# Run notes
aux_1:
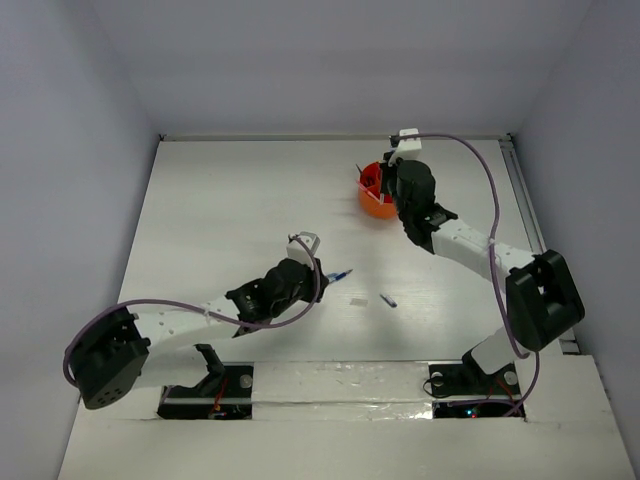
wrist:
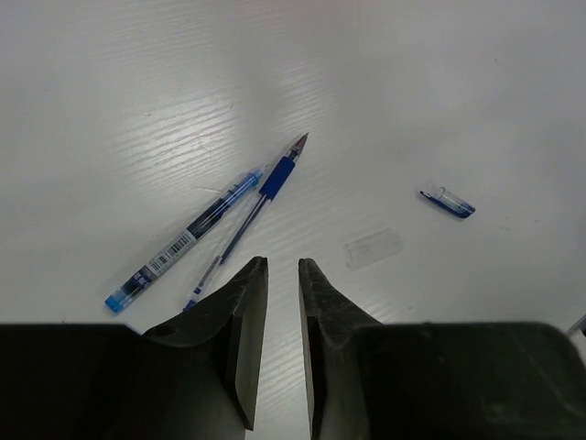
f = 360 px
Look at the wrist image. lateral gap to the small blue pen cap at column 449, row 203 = 4.9 inches right
